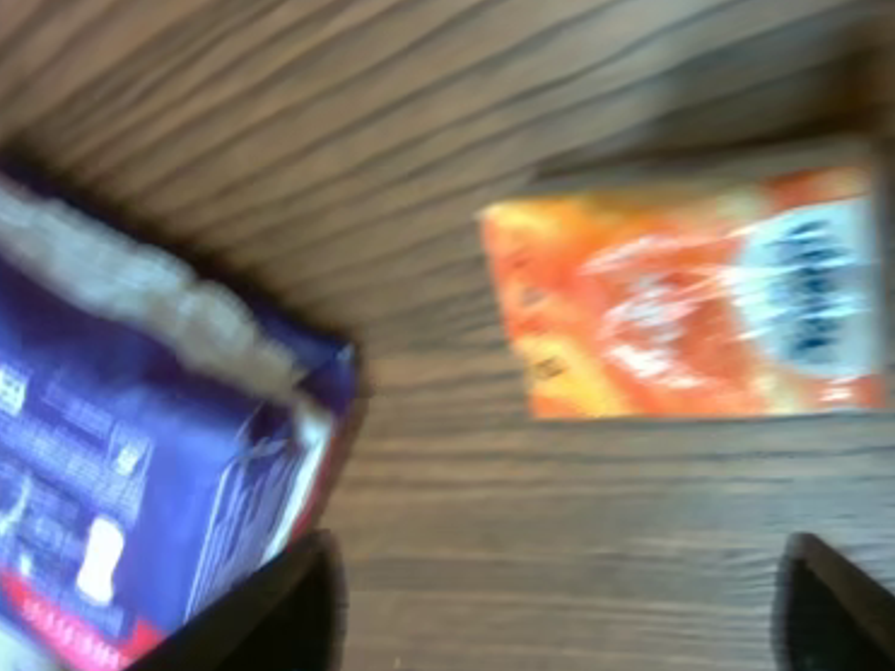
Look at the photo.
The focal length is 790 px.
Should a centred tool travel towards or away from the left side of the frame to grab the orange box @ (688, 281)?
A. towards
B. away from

B

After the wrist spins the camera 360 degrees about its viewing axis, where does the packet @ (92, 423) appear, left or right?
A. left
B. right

A

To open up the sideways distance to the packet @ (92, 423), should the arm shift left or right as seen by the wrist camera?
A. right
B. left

A

